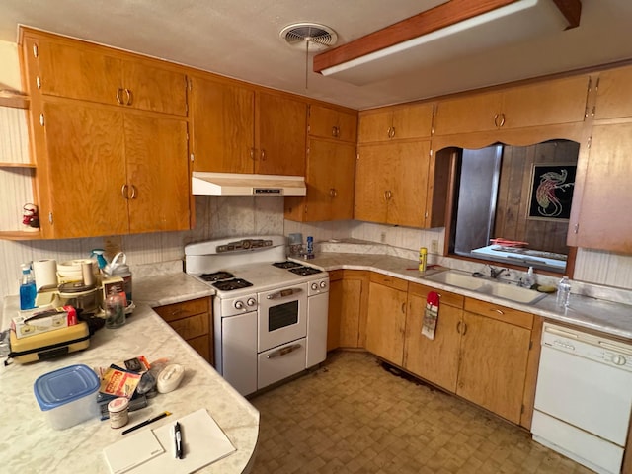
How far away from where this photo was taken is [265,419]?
2416 mm

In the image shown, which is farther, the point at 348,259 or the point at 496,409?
the point at 348,259

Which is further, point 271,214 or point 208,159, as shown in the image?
point 271,214

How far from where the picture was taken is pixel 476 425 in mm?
2422

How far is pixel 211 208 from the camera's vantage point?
2881 millimetres

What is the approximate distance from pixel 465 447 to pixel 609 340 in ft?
3.64

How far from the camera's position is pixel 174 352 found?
4.92ft

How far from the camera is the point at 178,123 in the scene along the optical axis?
2.34 m

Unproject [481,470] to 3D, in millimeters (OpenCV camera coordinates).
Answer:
(1011, 1428, 2023)

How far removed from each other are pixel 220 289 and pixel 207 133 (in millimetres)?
1164

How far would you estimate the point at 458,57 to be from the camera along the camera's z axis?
1.81 metres

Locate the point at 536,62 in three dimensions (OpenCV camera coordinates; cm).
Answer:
(139, -110, 208)

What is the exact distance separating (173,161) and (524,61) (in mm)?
2405

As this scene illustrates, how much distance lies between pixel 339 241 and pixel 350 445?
83.3 inches

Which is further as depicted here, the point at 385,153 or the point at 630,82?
the point at 385,153

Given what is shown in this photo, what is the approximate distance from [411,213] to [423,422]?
175 centimetres

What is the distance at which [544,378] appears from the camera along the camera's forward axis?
2152 millimetres

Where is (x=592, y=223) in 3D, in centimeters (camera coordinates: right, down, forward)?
(179, -9, 213)

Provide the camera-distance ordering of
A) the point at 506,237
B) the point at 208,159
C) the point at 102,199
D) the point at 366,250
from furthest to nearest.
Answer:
1. the point at 366,250
2. the point at 506,237
3. the point at 208,159
4. the point at 102,199

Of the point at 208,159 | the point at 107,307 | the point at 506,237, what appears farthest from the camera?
the point at 506,237

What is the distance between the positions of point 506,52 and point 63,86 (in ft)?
8.45

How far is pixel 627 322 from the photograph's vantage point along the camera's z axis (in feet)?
6.45

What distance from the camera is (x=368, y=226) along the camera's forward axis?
3.95 metres
